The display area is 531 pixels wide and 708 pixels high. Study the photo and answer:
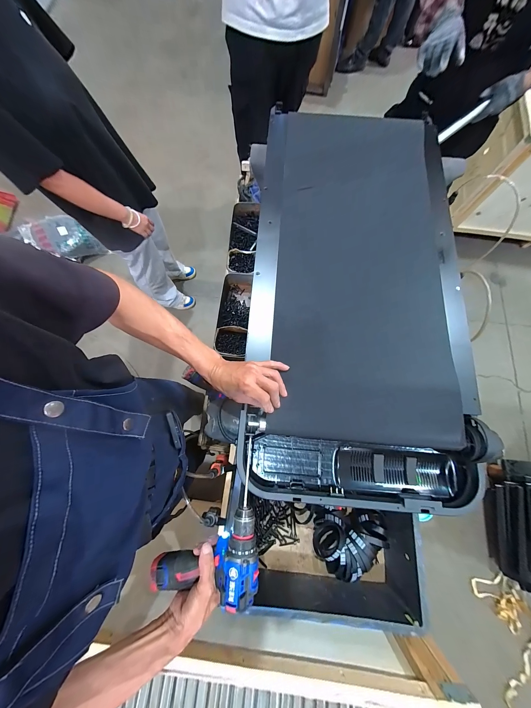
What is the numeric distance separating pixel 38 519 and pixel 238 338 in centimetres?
66.5

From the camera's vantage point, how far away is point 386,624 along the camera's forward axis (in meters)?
0.507

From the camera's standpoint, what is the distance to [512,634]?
1.071 meters

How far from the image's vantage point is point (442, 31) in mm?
633

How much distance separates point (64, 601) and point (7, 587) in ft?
0.221

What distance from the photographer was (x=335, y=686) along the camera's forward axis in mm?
421

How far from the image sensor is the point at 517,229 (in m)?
1.525

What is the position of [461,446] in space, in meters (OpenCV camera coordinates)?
(0.387, 0.182, 0.453)

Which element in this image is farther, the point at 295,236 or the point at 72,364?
the point at 295,236

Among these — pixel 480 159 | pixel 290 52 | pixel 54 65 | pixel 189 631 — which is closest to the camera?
pixel 189 631

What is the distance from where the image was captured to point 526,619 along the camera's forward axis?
3.600ft

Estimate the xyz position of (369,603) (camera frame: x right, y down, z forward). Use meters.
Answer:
(0.254, 0.610, 0.563)

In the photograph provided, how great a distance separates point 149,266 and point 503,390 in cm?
210.9

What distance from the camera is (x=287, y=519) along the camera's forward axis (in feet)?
2.308

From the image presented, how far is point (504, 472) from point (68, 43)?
2.307 meters

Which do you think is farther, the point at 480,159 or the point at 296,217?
the point at 480,159

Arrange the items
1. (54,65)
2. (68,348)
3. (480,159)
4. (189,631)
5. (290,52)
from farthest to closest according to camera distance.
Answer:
(480,159) → (290,52) → (54,65) → (189,631) → (68,348)

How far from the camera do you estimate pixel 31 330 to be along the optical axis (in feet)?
0.647

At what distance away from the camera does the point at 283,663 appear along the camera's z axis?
1.458 ft

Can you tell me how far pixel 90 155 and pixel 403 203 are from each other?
0.871 metres

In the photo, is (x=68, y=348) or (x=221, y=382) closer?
(x=68, y=348)

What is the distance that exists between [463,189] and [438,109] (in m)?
0.682

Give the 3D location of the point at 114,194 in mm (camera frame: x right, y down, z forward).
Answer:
(-480, -510, 733)
